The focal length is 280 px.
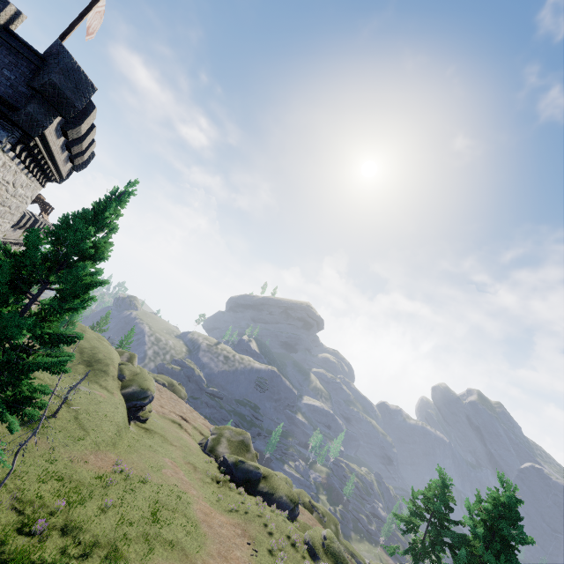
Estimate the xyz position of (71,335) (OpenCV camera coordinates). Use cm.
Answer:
(-796, 202, 1068)

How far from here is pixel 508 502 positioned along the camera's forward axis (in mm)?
19297

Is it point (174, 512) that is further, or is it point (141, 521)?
point (174, 512)

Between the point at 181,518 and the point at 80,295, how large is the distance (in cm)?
2000

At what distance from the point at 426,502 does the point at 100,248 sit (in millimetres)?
28172

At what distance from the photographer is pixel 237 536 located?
23312 millimetres

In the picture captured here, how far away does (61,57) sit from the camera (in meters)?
10.4

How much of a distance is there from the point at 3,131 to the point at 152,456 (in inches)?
1235

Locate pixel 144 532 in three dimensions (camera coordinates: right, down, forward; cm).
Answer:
(-854, 1563, 1758)

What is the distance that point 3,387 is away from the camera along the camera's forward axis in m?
9.39

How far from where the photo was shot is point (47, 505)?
15750 mm

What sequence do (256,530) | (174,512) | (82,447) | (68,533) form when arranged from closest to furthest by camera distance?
(68,533), (174,512), (82,447), (256,530)

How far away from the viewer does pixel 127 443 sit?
3008 centimetres

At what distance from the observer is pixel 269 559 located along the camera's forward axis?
71.5ft

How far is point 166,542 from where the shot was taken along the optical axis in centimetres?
1844

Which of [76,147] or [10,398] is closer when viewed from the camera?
[10,398]

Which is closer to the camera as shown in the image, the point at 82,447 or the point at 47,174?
the point at 47,174

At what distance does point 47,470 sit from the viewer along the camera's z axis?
1750cm

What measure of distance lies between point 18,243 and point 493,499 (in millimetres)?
56514

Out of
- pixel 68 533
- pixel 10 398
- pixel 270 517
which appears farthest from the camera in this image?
pixel 270 517

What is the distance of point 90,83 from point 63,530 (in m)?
21.6

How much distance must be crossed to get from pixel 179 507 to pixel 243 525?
6.14m

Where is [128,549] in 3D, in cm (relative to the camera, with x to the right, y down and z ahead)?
(-879, 1529, 1612)
